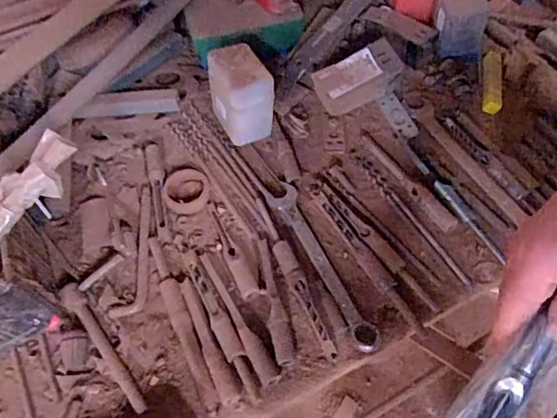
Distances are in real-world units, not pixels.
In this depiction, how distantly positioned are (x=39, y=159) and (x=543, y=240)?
39.7 cm

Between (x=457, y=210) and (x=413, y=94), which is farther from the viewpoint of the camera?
(x=413, y=94)

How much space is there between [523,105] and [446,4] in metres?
0.17

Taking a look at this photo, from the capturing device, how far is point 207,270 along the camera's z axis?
53.4 cm

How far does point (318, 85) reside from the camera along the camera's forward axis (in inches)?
24.59

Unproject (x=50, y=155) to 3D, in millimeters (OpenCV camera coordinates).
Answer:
(-200, -47, 442)

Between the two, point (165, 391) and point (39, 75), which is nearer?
point (165, 391)

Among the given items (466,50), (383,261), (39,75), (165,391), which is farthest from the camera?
(466,50)

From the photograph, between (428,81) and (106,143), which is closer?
(106,143)

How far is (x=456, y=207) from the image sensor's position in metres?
0.56

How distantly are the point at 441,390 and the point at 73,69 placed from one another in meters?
0.99

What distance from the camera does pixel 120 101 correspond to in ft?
2.07

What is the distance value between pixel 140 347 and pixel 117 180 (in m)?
0.21

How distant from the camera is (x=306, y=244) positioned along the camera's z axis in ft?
1.81

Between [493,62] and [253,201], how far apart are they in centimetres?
38.1

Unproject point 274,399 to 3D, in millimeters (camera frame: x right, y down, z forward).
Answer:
(-4, 182, 480)

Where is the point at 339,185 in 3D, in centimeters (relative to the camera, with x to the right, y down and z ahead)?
(7.2, -2.8, 59.2)

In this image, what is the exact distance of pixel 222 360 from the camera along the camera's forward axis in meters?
0.48

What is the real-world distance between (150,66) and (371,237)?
0.40 meters

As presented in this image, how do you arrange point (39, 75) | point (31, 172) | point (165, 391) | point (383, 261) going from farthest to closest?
point (39, 75), point (383, 261), point (165, 391), point (31, 172)

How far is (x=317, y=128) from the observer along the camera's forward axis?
642mm

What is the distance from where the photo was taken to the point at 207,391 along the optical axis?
47.2cm

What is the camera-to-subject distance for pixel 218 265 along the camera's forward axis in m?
0.54
